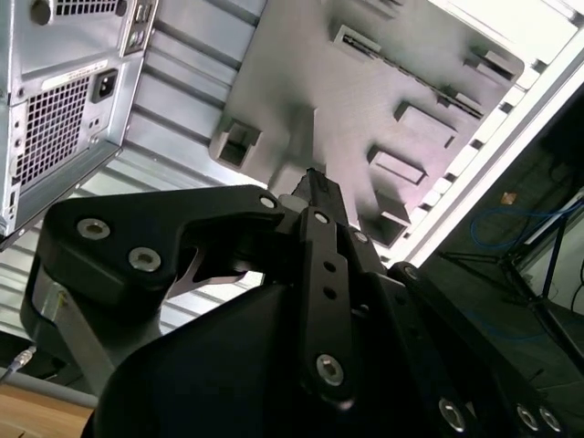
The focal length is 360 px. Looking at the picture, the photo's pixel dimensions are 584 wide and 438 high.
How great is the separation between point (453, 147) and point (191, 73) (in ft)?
0.832

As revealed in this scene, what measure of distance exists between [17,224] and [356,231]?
0.221 meters

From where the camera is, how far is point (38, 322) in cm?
8.2

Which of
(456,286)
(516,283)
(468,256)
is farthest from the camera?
(456,286)

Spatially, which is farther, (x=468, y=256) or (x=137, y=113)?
(x=468, y=256)

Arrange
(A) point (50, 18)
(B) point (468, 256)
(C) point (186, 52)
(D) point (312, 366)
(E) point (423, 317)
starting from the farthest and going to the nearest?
(B) point (468, 256)
(C) point (186, 52)
(A) point (50, 18)
(E) point (423, 317)
(D) point (312, 366)

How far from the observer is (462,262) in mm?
1253

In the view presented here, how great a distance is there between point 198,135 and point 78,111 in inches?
4.27

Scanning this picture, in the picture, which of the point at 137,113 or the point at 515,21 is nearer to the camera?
the point at 515,21

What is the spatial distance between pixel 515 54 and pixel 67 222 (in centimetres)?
35.8

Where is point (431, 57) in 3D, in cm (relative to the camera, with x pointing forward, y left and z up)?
(30.2, -11.8, 13.4)

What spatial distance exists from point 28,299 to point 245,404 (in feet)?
0.194

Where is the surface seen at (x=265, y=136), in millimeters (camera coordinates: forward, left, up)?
(346, 25, 76)

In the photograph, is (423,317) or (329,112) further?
(329,112)

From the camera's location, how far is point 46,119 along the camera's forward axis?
23.8 cm

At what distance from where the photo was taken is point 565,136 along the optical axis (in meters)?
1.129

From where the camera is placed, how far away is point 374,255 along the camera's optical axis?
4.87 inches

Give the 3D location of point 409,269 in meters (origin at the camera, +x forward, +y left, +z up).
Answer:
(0.126, -0.041, -0.019)

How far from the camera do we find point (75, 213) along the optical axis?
0.253 feet

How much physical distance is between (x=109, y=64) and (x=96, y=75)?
0.105 ft

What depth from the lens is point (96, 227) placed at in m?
0.077

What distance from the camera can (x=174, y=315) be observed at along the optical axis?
0.490 m

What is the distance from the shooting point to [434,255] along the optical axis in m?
1.414
